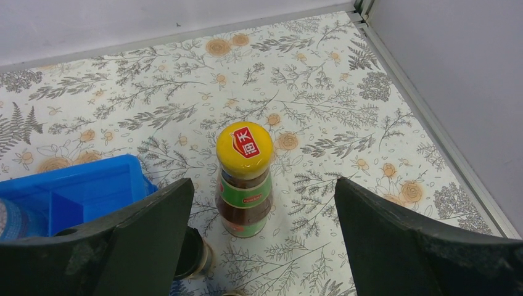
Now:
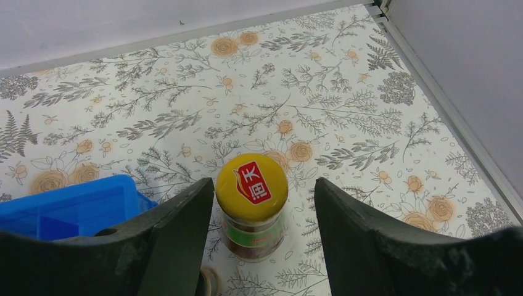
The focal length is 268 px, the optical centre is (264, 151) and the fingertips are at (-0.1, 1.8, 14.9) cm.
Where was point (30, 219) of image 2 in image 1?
[41, 196]
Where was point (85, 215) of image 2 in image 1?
[90, 195]
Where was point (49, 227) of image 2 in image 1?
[59, 206]
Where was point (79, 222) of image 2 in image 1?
[84, 202]
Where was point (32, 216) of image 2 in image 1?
[45, 192]
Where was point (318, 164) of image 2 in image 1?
[303, 153]
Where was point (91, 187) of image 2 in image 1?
[98, 165]
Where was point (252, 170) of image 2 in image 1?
[245, 133]
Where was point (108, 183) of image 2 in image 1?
[114, 162]
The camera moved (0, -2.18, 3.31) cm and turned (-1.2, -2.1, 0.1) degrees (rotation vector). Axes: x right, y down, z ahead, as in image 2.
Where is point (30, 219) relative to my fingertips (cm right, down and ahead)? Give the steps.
In image 1: (41, 196)
Lens distortion: small
Corrected for the turn = (41, 196) rotated by (1.2, 2.1, -0.1) degrees = (58, 189)
Shift in y = 189 - 219 = -30 px
Pixels from centre = 189 - 151 = 38 px
Depth = (focal length * move down - pixels from centre * move ahead) / shift = (268 * (-2.18) - 38 * 3.31) / (-30) = (-584.24 - 125.78) / (-30) = -710.02 / (-30) = 23.7 cm
Right of the camera: about -21.0 cm
Down from the camera: about 6.1 cm
From the fingertips = (right, down, depth) - fingertips = (-21.0, 6.1, 23.7) - (-0.1, 1.8, 14.9) = (-20.9, 4.3, 8.8) cm
Would the fingertips close on that exact spot? no
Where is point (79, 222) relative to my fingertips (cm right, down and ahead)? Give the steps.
In image 1: (84, 202)
Lens distortion: small
Corrected for the turn = (84, 202) rotated by (1.2, 2.1, -0.1) degrees = (99, 195)
Shift in y = 195 - 222 = -27 px
Pixels from centre = 195 - 151 = 44 px
Depth = (focal length * move down - pixels from centre * move ahead) / shift = (268 * (-2.18) - 44 * 3.31) / (-27) = (-584.24 - 145.64) / (-27) = -729.88 / (-27) = 27.0 cm
Right of the camera: about -18.9 cm
Down from the camera: about 7.3 cm
From the fingertips = (right, down, depth) - fingertips = (-18.9, 7.3, 27.0) - (-0.1, 1.8, 14.9) = (-18.8, 5.5, 12.1) cm
Would the fingertips close on that exact spot? no
